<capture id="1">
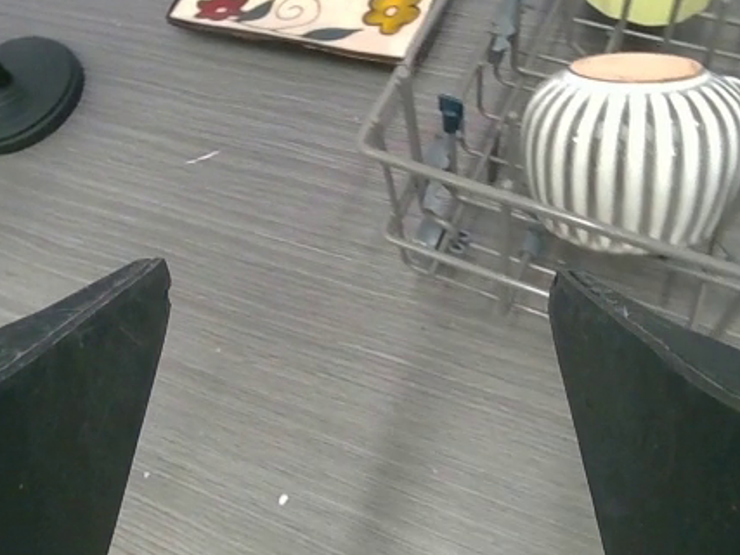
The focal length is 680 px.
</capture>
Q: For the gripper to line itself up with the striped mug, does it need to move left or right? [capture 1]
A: Right.
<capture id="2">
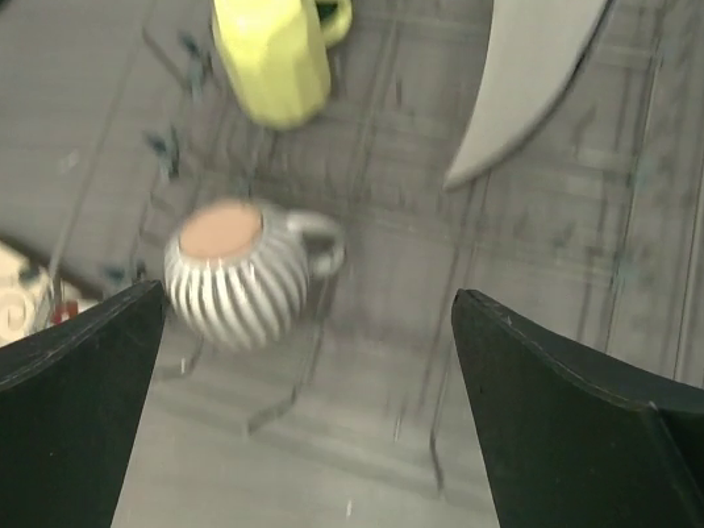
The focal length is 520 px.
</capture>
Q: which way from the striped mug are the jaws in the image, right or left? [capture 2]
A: Right.
